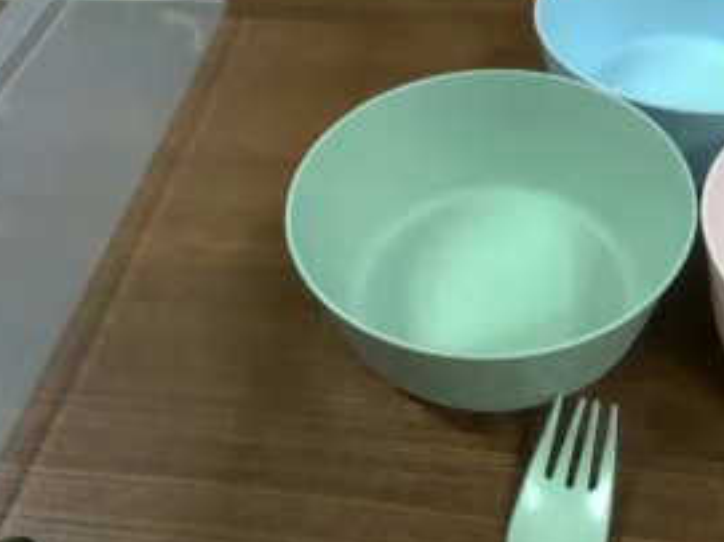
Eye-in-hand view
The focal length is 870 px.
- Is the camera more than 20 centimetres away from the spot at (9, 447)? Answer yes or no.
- Yes
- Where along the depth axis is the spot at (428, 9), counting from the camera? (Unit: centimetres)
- ~40.7 centimetres
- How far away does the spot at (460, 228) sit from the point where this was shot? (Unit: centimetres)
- ~30.7 centimetres
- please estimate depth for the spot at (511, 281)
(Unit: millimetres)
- ~288 millimetres
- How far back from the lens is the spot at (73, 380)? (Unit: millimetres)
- ~289 millimetres
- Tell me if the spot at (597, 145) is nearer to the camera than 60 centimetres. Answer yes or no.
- Yes
